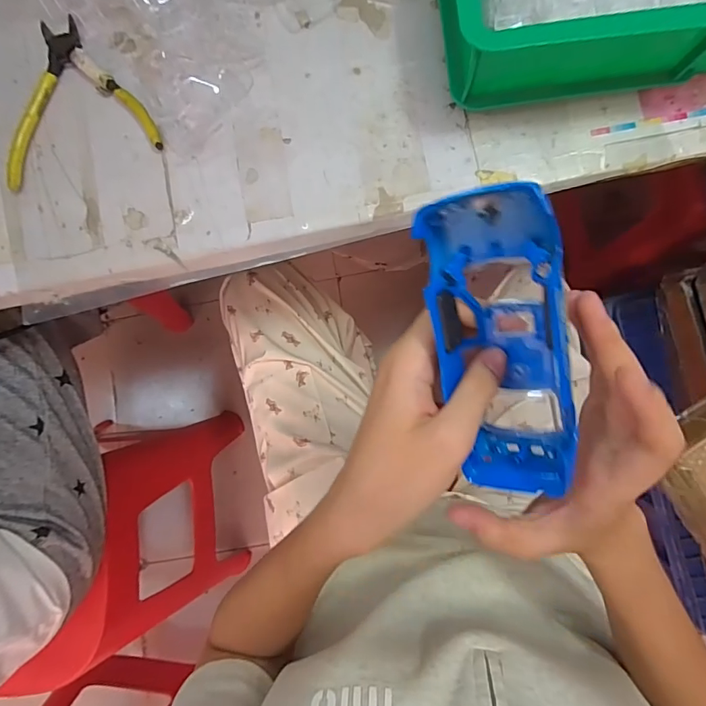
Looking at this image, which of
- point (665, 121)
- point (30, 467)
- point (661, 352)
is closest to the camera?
point (665, 121)

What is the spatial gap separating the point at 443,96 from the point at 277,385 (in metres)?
0.350

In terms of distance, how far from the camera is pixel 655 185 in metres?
0.686

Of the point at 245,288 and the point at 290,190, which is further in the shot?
the point at 245,288

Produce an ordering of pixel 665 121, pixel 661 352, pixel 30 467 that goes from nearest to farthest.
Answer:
pixel 665 121, pixel 30 467, pixel 661 352

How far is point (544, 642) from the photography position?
0.335 metres

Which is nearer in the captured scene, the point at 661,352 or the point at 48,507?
the point at 48,507

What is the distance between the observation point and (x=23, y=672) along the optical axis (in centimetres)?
53.7

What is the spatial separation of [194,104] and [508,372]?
0.333 m

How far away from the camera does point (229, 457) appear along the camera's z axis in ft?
3.614

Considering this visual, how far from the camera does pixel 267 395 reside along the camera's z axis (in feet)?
1.774

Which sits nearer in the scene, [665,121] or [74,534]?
[665,121]

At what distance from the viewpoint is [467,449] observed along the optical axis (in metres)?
0.192

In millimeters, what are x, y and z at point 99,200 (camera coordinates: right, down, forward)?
(-213, -129, 370)

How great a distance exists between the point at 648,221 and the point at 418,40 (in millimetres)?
550

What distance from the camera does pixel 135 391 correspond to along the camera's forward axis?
1144mm

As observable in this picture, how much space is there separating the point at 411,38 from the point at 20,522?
23.90 inches

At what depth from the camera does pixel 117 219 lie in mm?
367

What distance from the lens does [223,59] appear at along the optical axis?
363mm

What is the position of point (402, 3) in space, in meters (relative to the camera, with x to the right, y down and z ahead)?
(0.041, -0.291, 0.359)

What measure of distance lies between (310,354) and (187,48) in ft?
1.088

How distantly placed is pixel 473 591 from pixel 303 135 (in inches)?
15.52

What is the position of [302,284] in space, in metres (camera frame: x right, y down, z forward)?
(-0.069, -0.095, 0.610)
